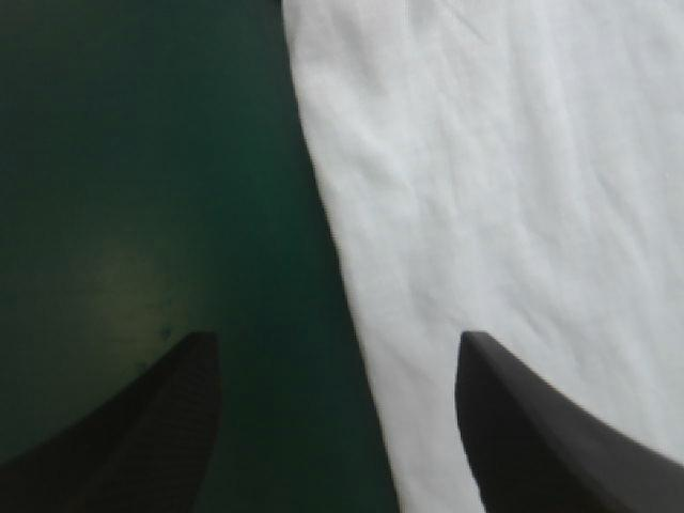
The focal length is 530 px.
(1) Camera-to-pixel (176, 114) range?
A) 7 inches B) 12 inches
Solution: A
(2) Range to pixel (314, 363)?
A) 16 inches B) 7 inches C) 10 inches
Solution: B
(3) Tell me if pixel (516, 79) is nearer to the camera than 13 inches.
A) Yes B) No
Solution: A
